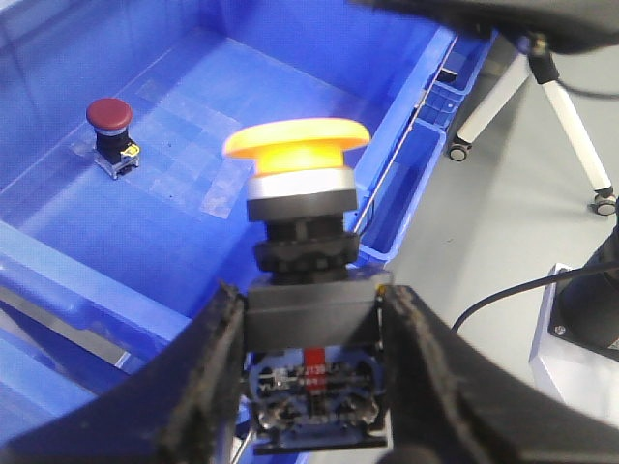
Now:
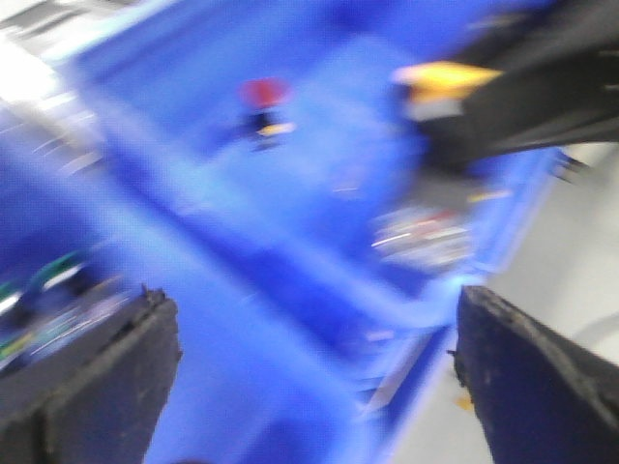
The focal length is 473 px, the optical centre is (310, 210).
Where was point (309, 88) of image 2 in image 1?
[170, 102]
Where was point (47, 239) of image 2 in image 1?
out of view
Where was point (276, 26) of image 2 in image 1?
[117, 40]
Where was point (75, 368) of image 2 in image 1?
on the gripper
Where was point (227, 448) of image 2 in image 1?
out of view
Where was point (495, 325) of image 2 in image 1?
on the gripper
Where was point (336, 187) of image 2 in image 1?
[205, 205]
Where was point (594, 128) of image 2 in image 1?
moved
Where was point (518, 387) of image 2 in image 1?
on the gripper
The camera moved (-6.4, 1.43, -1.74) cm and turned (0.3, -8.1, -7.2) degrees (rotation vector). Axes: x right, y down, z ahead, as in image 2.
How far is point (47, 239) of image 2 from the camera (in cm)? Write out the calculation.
In image 1: out of view, so can't triangulate
Estimated depth ≈ 42.3 cm
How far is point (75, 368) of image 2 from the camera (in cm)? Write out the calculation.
In image 1: it moves with the camera, so can't triangulate
Estimated depth ≈ 7.2 cm
